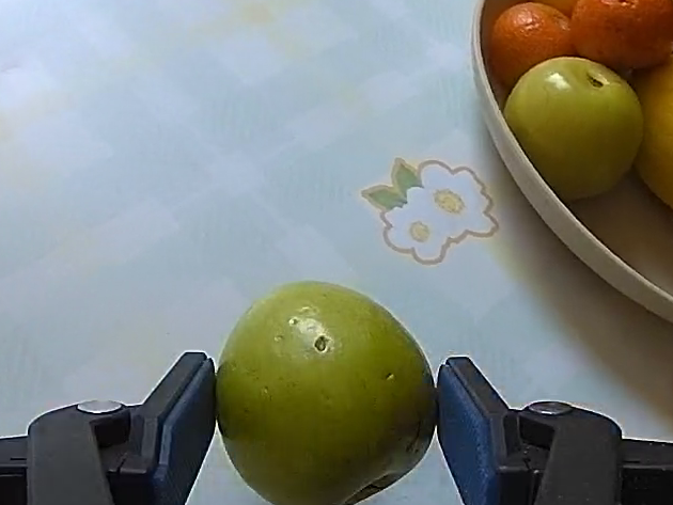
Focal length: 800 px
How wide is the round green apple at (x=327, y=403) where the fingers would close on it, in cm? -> 4.0cm
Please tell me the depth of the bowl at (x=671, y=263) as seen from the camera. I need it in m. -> 0.268m
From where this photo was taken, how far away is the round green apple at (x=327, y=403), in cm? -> 13.2cm
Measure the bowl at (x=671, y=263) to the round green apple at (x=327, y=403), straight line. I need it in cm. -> 18.4cm
